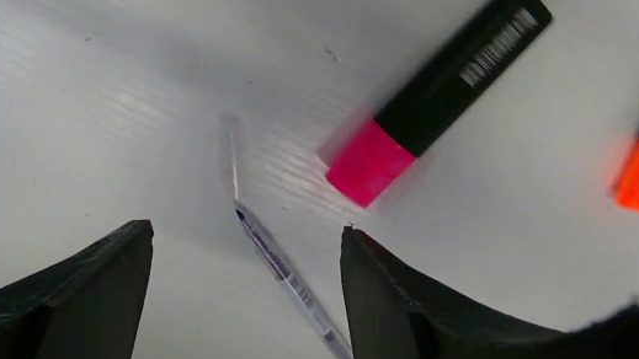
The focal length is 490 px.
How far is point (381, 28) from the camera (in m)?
0.189
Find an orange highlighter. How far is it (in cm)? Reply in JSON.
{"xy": [635, 194], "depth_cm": 22.4}
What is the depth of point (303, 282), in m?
0.253
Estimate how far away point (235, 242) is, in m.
0.239
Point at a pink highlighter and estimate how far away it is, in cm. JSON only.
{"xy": [447, 85], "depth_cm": 18.9}
